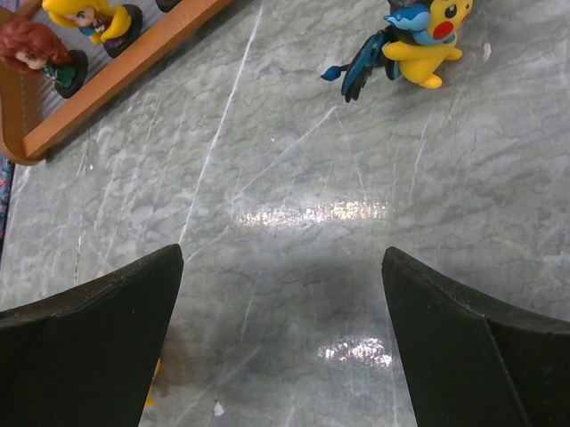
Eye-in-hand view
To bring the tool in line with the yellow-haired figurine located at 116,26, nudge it left.
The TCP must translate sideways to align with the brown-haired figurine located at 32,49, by 20.3 cm left.
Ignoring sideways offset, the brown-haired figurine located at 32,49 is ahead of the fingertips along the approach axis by 19.4 cm.
